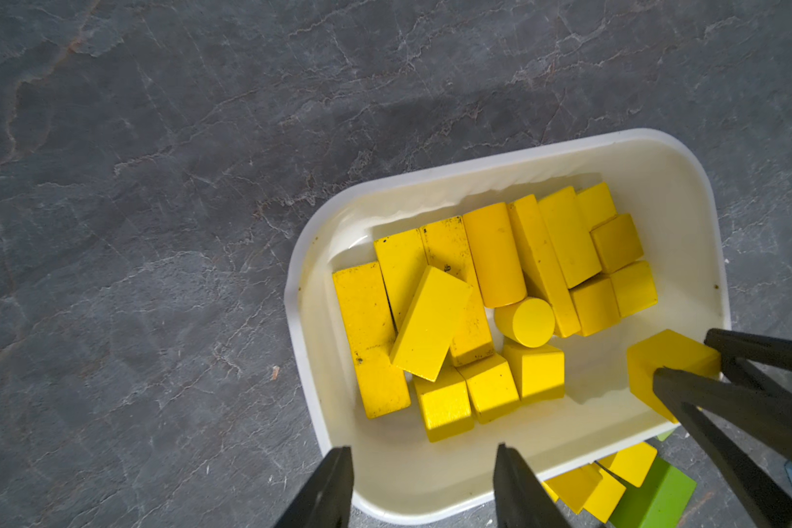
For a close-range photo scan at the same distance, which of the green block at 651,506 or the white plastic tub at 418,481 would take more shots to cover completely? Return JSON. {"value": "the white plastic tub"}
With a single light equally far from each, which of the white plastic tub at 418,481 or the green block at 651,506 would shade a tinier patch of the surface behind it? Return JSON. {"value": "the green block"}
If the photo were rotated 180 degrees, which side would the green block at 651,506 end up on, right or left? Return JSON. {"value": "left"}
